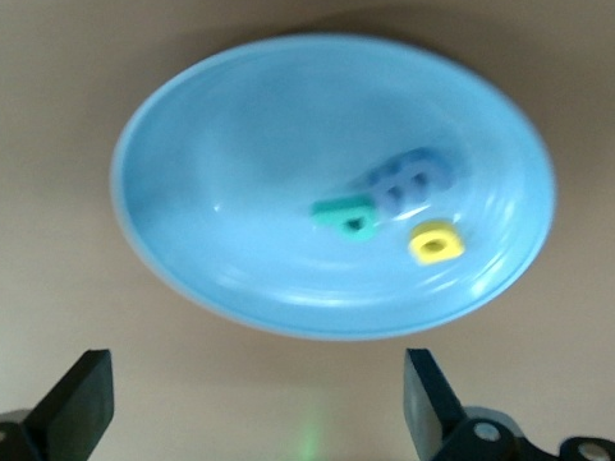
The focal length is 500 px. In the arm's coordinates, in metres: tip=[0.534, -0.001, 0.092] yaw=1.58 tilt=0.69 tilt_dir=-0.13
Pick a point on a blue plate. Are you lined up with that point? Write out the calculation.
Blue plate: pixel (280, 125)
Going straight down, the gripper lands at: (290, 162)
Error right in the image ≈ -0.004 m
Error up in the image ≈ 0.021 m
Image right, in the arm's axes = (cos(yaw), sin(yaw)) = (cos(1.58), sin(1.58)) = (-0.009, 1.000)
Image up, in the arm's axes = (-sin(yaw), cos(yaw)) = (-1.000, -0.009)
Move = error right · image right + error up · image up = -0.004 · (-0.009, 1.000) + 0.021 · (-1.000, -0.009) = (-0.021, -0.004) m
Goal = tip + move = (0.534, -0.001) + (-0.021, -0.004) = (0.513, -0.005) m
Distance to move = √((-0.021)² + (-0.004)²) = 0.021 m
Lined up (within 0.02 m)? 0.021 ≥ 0.02, so no
